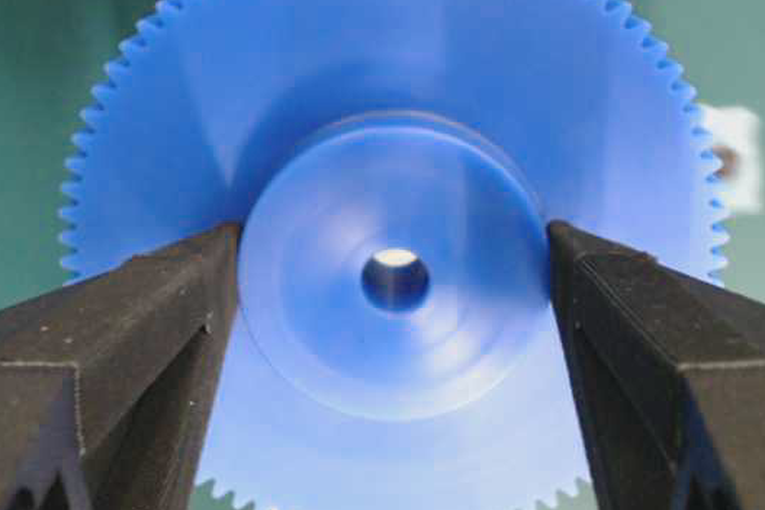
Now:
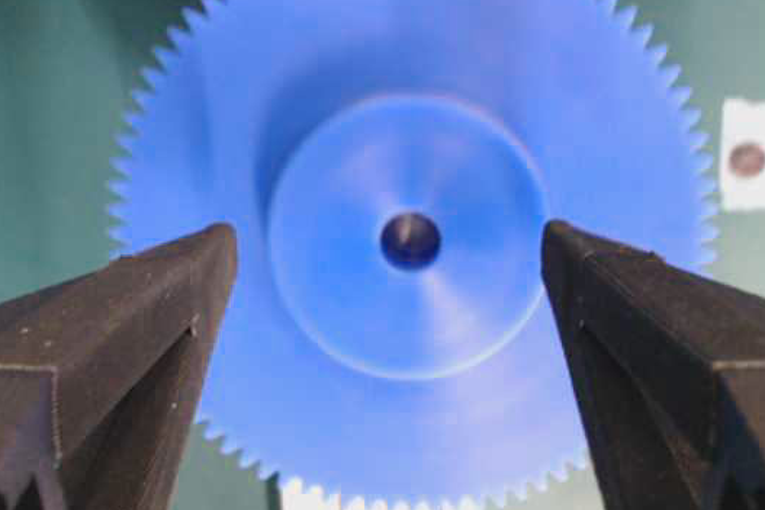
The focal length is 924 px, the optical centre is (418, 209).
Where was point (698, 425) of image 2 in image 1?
on the gripper
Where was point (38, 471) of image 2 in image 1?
on the gripper
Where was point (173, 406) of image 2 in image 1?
on the gripper
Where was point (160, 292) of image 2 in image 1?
on the gripper
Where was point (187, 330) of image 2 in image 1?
on the gripper
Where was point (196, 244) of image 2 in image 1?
on the gripper
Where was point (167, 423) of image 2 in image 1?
on the gripper
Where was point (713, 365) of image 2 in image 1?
on the gripper
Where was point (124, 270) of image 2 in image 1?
on the gripper
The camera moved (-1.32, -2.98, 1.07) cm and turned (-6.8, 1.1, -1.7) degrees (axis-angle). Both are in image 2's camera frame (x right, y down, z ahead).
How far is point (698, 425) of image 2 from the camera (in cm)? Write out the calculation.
Same point in image 1: it moves with the camera, so can't triangulate
Depth by eye ≈ 10.1 cm
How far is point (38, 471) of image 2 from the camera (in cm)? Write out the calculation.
Same point in image 1: it moves with the camera, so can't triangulate
Depth by eye ≈ 9.0 cm
